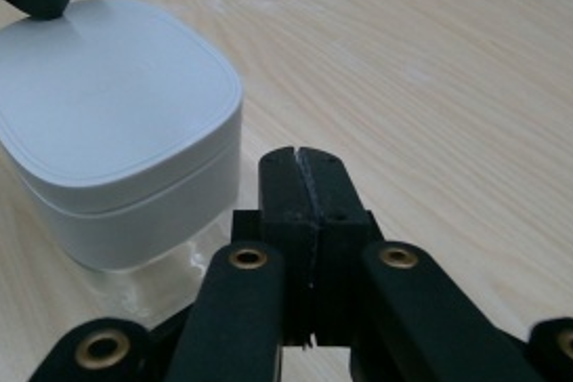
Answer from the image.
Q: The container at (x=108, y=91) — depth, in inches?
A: Its depth is about 5.6 in.
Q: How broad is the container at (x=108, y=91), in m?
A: I'd estimate 0.071 m.
